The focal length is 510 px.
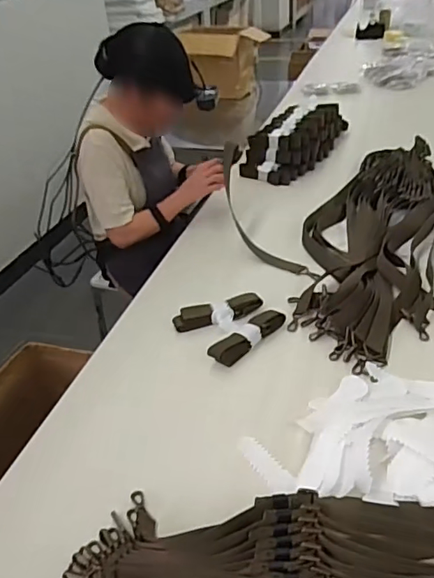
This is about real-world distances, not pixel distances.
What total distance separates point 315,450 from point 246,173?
46.12 inches

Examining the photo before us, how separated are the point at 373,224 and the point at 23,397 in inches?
39.65

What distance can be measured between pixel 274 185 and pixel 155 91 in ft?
1.708

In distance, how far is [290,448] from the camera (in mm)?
794

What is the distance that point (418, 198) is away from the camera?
57.25 inches

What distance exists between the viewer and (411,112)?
7.357 feet

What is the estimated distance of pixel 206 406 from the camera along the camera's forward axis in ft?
2.958

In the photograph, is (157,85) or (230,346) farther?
(157,85)

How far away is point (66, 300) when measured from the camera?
225.4 centimetres

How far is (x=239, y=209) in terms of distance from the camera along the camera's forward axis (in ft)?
5.137

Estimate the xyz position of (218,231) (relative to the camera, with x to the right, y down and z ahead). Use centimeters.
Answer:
(0.7, -15.0, 138.2)

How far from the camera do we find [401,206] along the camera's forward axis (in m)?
1.401

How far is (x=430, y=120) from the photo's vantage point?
211.5cm

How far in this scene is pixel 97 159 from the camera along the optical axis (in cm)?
137.1

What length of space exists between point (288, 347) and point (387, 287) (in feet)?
0.920

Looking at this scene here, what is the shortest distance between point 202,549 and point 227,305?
55.7 centimetres

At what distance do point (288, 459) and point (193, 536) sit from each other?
0.669 ft

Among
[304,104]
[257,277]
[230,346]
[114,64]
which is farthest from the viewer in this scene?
[304,104]

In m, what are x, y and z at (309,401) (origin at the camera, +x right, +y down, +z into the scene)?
(0.167, 0.202, 0.880)

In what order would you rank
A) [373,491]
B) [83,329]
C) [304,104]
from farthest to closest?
[83,329] → [304,104] → [373,491]

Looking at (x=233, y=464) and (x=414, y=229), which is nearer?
(x=233, y=464)

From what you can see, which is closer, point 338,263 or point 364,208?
point 338,263

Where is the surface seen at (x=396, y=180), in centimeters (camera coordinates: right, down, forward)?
(54.9, -32.7, 154.7)
